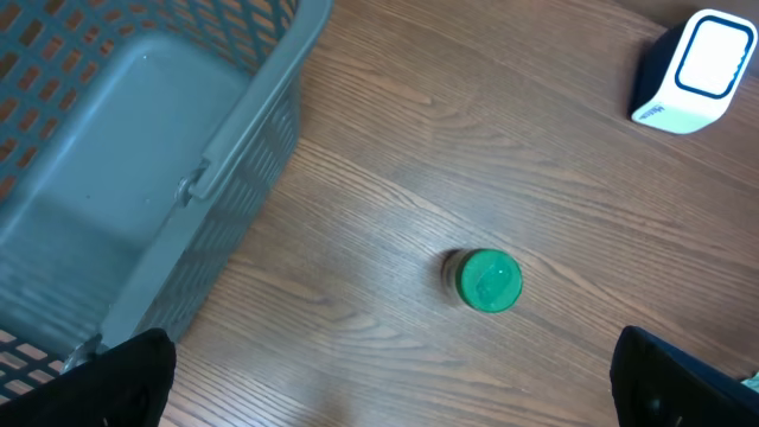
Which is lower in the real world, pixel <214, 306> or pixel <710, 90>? Pixel <214, 306>.
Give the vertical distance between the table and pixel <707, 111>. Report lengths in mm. 60 mm.
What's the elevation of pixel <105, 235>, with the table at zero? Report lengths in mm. 0 mm.
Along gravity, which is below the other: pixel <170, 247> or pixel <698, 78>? Pixel <698, 78>.
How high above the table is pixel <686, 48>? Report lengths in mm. 75 mm.
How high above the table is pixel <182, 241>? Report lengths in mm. 261 mm.
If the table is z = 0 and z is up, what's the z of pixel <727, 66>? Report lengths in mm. 76 mm.
